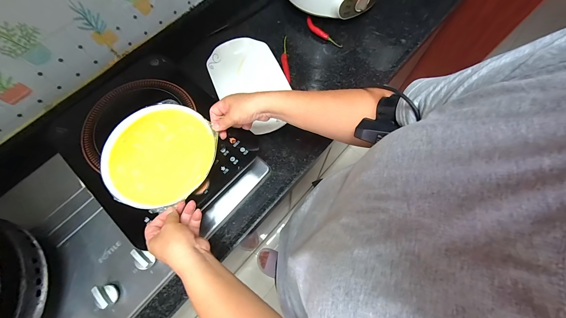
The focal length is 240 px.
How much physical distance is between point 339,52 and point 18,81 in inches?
29.50

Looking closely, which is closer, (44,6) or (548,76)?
(548,76)

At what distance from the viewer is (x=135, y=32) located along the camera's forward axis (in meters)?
0.625

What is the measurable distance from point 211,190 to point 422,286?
14.53 inches

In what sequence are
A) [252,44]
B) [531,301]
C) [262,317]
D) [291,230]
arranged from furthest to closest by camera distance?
[252,44], [291,230], [262,317], [531,301]

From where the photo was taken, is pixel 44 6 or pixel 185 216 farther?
pixel 44 6

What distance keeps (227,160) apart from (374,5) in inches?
27.01

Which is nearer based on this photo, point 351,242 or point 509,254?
point 509,254

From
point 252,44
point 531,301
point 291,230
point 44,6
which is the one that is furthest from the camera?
point 252,44

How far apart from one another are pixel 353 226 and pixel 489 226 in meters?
0.098

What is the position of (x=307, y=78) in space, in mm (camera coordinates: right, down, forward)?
(68, -220, 665)

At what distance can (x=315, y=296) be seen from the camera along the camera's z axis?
0.211 m

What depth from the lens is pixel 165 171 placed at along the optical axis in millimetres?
435

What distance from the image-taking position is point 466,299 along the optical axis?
14.1cm

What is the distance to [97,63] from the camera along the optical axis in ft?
1.975

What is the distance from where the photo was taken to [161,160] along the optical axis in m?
0.441

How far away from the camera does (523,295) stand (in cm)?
12.4

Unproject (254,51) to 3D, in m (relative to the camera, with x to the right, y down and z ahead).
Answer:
(-0.078, -0.298, 0.675)

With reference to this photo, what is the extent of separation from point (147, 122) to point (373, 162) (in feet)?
1.347

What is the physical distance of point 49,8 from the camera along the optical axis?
1.558 feet

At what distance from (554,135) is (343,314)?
0.588 feet

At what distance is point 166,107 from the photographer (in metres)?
0.471

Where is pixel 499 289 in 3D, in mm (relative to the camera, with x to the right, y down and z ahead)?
(117, 71, 132)
